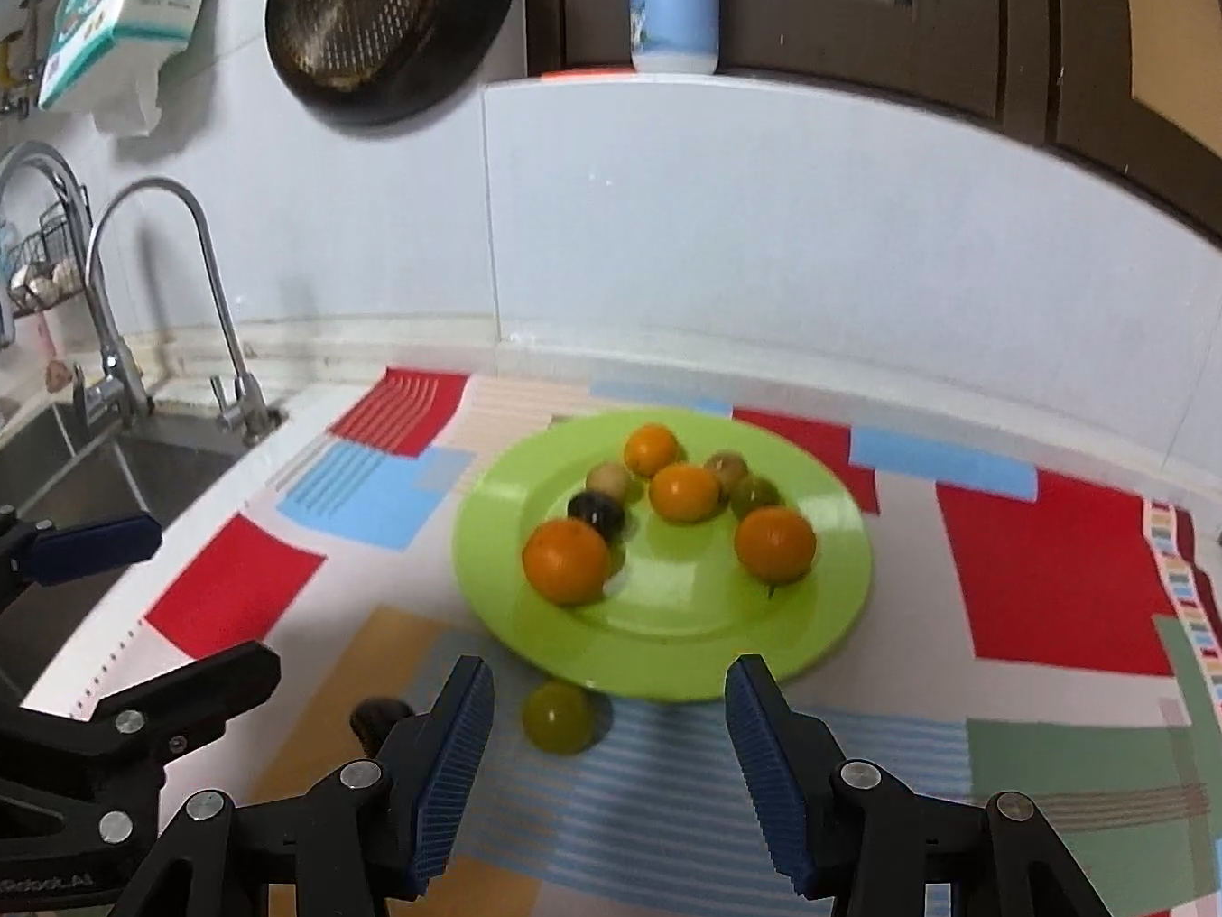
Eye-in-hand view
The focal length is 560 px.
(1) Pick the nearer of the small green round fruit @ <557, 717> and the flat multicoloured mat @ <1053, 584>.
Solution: small green round fruit
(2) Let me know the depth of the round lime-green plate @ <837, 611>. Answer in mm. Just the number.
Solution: 236
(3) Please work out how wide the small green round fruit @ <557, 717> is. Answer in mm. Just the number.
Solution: 29
